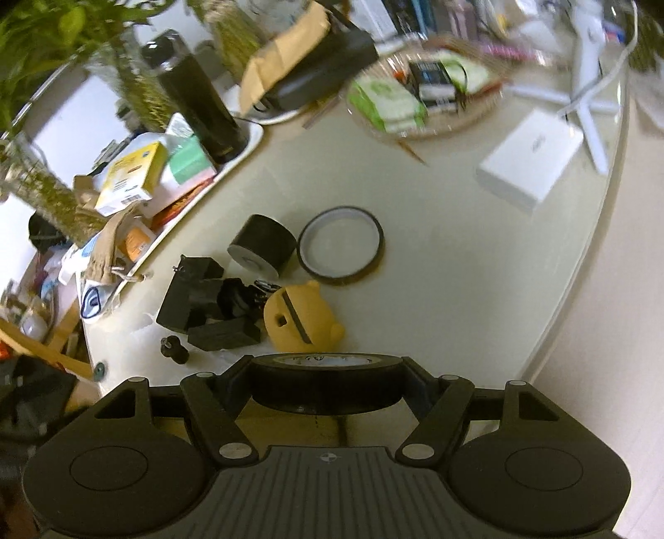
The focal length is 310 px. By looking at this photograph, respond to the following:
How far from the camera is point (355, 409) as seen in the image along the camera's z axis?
0.11 metres

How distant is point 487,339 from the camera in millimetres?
225

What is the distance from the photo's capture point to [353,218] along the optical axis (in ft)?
1.05

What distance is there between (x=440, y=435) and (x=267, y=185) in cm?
39.3

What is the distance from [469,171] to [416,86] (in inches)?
5.78

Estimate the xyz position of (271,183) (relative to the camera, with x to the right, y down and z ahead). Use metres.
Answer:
(-0.075, -0.141, 0.397)

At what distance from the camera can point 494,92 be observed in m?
0.31

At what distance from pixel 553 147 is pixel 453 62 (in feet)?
0.69

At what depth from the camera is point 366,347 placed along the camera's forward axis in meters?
0.26

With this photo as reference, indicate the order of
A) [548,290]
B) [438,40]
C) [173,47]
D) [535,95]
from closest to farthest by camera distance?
[548,290], [173,47], [535,95], [438,40]

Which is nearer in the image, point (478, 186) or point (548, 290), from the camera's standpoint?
point (548, 290)

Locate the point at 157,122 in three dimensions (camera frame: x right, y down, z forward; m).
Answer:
(-0.309, -0.300, 0.444)

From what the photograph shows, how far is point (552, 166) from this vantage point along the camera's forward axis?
0.797ft

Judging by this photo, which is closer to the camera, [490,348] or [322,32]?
[490,348]

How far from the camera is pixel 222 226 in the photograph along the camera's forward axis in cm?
39.0

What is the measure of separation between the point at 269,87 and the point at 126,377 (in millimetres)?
453

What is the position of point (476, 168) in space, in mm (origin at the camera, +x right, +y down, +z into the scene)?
(165, -133, 299)

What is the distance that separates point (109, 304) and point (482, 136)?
0.56 m

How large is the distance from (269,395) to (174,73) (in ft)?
1.41

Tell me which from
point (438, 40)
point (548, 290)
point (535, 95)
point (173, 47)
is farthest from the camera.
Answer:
point (438, 40)

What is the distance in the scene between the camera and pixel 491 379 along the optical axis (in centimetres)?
21.1

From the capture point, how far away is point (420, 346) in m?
0.24
